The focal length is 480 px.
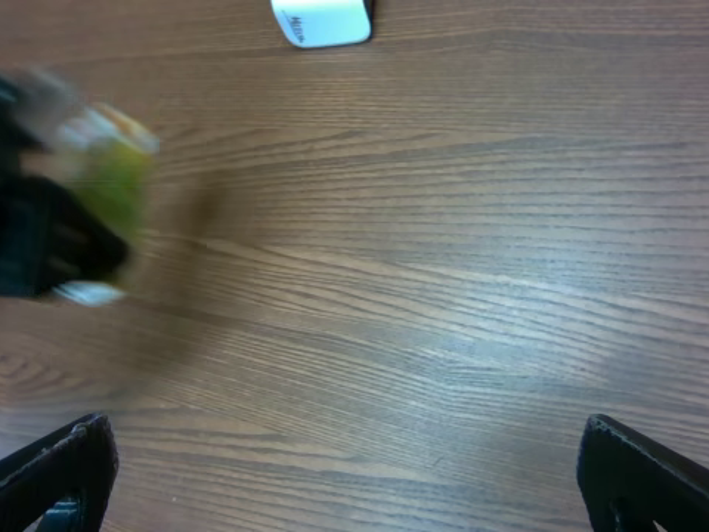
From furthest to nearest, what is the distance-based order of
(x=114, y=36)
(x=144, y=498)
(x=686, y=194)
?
(x=114, y=36) > (x=144, y=498) > (x=686, y=194)

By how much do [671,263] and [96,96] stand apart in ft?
2.058

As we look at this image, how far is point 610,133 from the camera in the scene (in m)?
0.381

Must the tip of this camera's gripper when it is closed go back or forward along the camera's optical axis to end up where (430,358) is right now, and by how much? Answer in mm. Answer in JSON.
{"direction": "forward", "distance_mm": 293}

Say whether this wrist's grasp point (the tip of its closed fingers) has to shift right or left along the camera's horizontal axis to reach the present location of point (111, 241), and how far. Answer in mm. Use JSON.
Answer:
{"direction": "left", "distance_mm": 162}

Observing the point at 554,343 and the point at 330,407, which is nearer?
the point at 554,343

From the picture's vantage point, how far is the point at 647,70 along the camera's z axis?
1.252ft

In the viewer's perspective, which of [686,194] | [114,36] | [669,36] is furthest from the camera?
[114,36]

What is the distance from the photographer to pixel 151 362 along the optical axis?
473mm

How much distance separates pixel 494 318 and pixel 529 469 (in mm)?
112

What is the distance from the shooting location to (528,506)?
1.132 ft

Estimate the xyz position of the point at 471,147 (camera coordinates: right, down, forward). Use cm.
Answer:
(10.1, -10.2, 41.4)

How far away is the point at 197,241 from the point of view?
0.484 meters

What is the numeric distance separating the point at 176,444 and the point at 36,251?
0.270m

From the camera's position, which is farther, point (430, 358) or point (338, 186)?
point (338, 186)

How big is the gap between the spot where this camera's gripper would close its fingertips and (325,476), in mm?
332

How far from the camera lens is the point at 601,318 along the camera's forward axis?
355 millimetres

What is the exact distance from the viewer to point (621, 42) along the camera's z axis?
0.392 metres

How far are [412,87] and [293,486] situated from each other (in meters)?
0.369

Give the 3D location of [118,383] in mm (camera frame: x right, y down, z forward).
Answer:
(-240, 119, 480)

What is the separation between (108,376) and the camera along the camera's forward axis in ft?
1.597

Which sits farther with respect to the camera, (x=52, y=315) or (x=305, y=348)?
(x=52, y=315)

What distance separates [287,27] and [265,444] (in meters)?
0.392

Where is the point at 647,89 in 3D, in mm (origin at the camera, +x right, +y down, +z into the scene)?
(231, -139, 379)

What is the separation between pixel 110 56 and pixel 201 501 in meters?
0.526

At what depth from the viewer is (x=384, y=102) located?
1.474ft

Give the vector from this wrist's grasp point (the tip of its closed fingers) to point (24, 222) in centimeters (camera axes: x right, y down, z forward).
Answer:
(-16.6, -5.7, 14.4)
